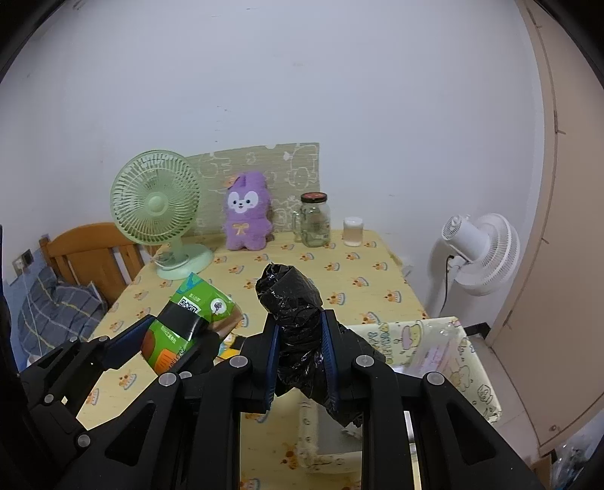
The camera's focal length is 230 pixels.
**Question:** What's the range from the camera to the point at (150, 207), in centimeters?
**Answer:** 39.8 cm

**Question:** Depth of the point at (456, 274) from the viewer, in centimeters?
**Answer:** 65.8 cm

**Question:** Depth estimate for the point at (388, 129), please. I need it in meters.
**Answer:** 0.589 m

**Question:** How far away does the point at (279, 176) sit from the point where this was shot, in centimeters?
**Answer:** 66.4 cm

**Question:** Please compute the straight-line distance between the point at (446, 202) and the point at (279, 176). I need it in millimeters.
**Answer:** 585 mm

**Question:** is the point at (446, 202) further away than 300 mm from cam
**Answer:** yep

